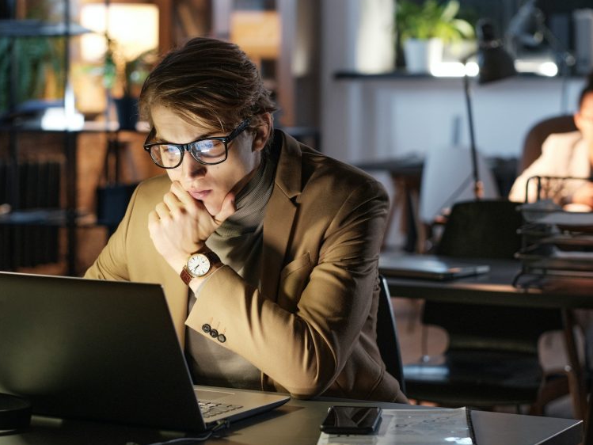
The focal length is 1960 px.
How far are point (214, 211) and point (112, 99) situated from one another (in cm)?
766

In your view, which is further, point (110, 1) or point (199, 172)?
point (110, 1)

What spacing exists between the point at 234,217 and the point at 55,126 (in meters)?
7.00

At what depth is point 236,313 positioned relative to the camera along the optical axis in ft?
8.95

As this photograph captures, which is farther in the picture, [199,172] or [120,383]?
[199,172]

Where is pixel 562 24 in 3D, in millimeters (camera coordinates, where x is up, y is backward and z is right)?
(1314, -12979, 1763)

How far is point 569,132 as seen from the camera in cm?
803

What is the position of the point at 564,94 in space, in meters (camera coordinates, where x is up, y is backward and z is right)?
(0.82, -12.53, 1.71)

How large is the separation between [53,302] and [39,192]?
9545 millimetres

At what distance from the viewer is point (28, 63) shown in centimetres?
1123

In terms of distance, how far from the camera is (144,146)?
9.92 ft

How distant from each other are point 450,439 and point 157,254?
40.8 inches

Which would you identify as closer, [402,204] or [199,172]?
[199,172]

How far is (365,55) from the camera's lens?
1453 centimetres

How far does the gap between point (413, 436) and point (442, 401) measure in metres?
2.54

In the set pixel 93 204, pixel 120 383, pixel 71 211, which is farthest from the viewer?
pixel 93 204

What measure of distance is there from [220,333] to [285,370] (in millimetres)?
136

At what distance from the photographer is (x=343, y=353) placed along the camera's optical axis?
278 centimetres

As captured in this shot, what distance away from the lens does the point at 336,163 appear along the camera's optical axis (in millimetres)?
3164

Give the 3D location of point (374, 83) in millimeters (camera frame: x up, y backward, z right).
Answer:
(1023, -14413, 577)

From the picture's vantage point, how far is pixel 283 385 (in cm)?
271

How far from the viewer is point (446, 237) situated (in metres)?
5.66

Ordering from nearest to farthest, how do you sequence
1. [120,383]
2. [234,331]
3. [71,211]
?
[120,383]
[234,331]
[71,211]
